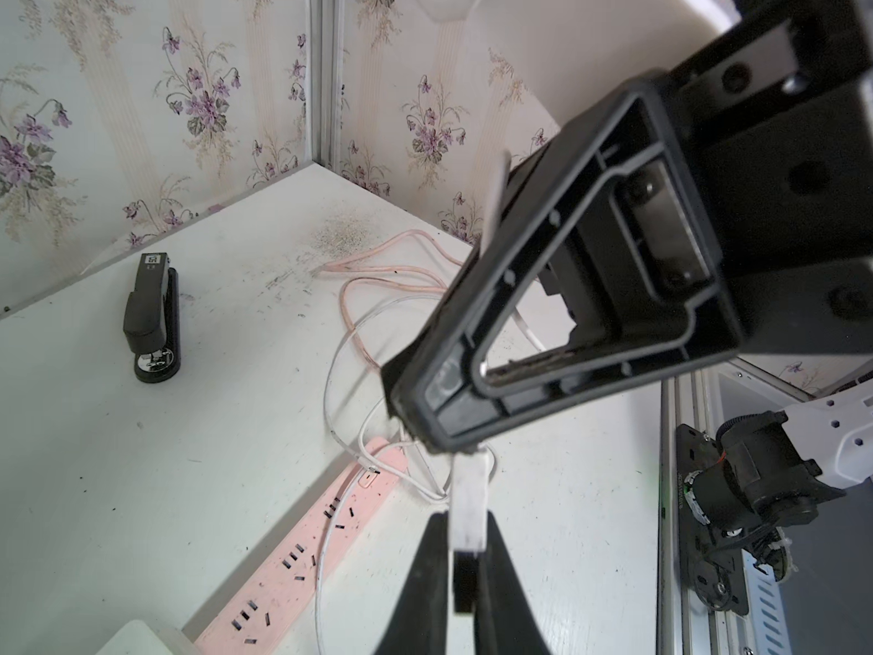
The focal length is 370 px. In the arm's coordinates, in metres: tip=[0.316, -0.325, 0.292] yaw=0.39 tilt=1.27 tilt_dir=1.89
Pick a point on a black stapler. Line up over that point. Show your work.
Black stapler: at (153, 319)
Going straight down, the gripper lands at: (463, 528)
Error right in the image ≈ -0.250 m
Error up in the image ≈ 0.215 m
Image right, in the arm's axes = (cos(yaw), sin(yaw)) = (cos(0.39), sin(0.39)) = (0.925, 0.380)
Image up, in the arm's axes = (-sin(yaw), cos(yaw)) = (-0.380, 0.925)
Move = error right * image right + error up * image up = -0.250 * (0.925, 0.380) + 0.215 * (-0.380, 0.925) = (-0.313, 0.104) m
New position = tip + move = (0.316, -0.325) + (-0.313, 0.104) = (0.003, -0.221) m
Distance to move = sqrt((-0.313)^2 + 0.104^2) = 0.330 m
Lined up already (within 0.02 m)? 0.330 >= 0.02, so no
